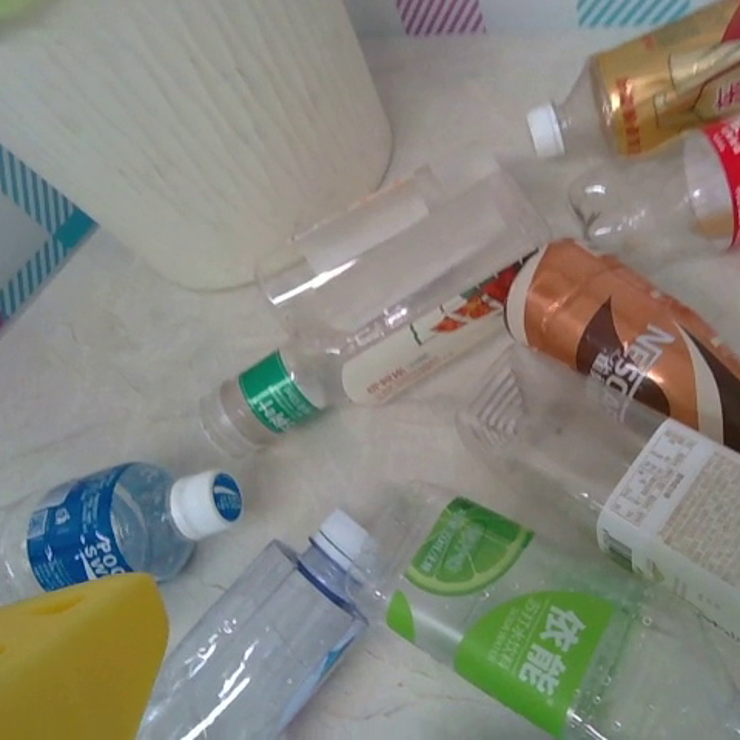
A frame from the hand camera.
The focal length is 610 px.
The lateral and vertical move bringing the gripper in line with the bin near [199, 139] is 14.4 cm to the left and 4.1 cm up.
In the pointing direction, the distance still to close between the jaws and the bin is 28.8 cm.
Relative to where the gripper currently aims, the green-label bottle near [532, 657] lies 2.3 cm to the right and 9.3 cm down.
The brown bottle near [662, 363] is located 16.8 cm from the end effector's fingertips.
In the gripper's forward direction, the gap from the tips to the green-label bottle near [532, 657] measures 6.4 cm.
